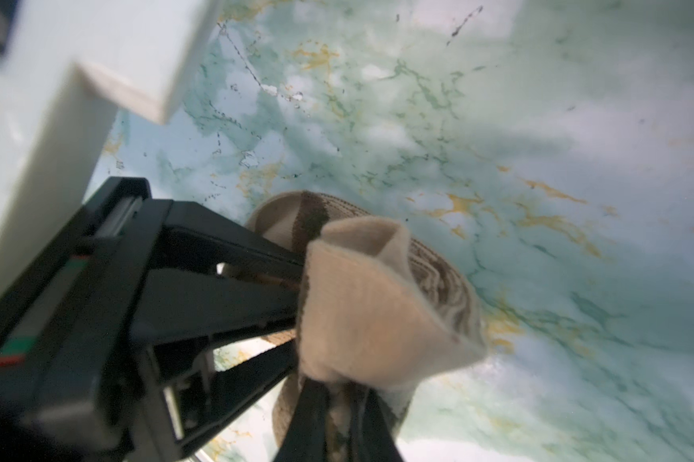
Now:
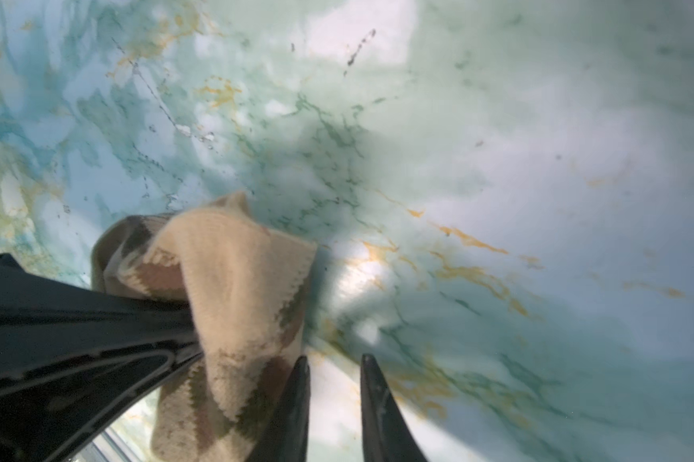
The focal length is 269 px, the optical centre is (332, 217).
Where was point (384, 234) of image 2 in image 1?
[470, 187]
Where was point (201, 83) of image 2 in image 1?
[296, 46]
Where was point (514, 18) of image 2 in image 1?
[614, 3]
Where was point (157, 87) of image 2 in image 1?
[245, 48]
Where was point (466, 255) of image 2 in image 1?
[549, 206]
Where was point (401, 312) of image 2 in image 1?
[479, 257]
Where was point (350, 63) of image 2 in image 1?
[454, 34]
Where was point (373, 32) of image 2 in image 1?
[480, 8]
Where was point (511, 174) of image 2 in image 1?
[598, 135]
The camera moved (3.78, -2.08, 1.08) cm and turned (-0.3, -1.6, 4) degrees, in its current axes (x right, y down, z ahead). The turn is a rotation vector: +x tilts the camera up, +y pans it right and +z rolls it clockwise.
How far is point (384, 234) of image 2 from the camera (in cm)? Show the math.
In image 1: (470, 187)
Lens distortion: small
Without the rotation = (470, 187) rotated by (0.3, 1.6, -4) degrees = (477, 175)
Parallax in x = 477 − 384 = 93 px
Pixels from centre = 477 − 332 = 145 px
Depth = (focal length × move right − pixels from centre × move ahead) / parallax = (269 × 3.78 − 145 × 1.08) / 93 = (1016.82 − 156.6) / 93 = 860.22 / 93 = 9.2 cm
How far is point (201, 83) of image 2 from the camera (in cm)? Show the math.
In image 1: (296, 46)
Lens distortion: small, but non-square pixels can throw off triangulation
Estimated depth ≈ 11.7 cm
